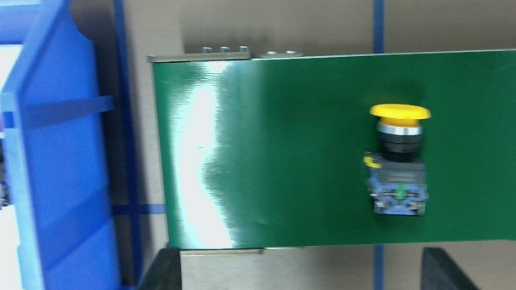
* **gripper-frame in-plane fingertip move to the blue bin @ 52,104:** left 16.9 cm / up 5.1 cm
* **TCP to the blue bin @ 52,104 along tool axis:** 12.1 cm
